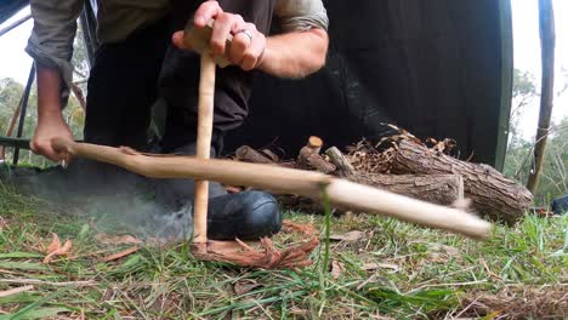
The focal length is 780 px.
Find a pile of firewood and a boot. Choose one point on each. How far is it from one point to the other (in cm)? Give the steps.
Pile of firewood: at (407, 173), depth ≈ 190.9 cm
Boot: at (226, 218), depth ≈ 128.9 cm
Difference across the image ≈ 40.2 cm
Depth difference = 190.9 - 128.9 = 62.0 cm
Straight-line distance = sqrt(difference across the image^2 + depth difference^2) = sqrt(40.2^2 + 62.0^2) = 73.9 cm
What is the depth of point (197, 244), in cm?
119.5
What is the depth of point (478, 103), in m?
2.273
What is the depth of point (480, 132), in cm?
232.1
